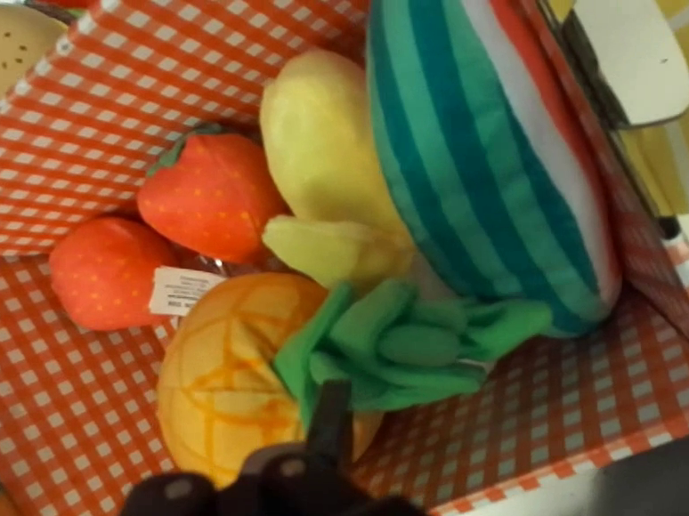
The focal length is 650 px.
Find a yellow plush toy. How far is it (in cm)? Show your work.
Position in the image: (344, 243)
Endpoints: (287, 63), (351, 286)
Span in the image = √((351 − 287)² + (286 − 63)²) = 232 px
Actual span ≈ 7.5 cm
Distance = focal length × actual span / span in the image = 650 × 7.5 / 232 = 21.0 cm
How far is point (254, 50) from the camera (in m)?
0.222
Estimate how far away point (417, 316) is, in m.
0.190
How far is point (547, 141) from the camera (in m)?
0.164
